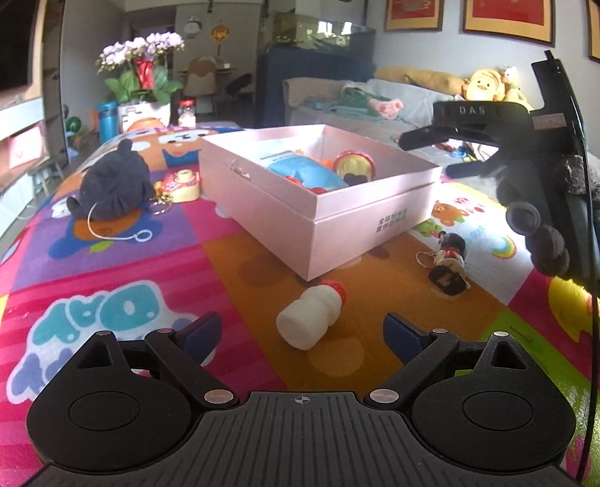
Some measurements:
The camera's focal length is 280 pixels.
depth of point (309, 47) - 2.00 meters
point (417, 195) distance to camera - 0.25 meters
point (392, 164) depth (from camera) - 0.31 meters
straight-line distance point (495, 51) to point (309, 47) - 1.55 meters
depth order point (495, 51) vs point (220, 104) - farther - point (220, 104)
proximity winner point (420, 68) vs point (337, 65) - point (420, 68)
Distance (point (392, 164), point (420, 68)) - 2.01 meters
